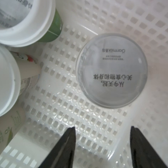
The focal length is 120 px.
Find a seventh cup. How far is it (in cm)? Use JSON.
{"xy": [111, 73], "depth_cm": 11.6}
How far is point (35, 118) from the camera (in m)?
0.183
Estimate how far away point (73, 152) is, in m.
0.092
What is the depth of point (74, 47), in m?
0.178
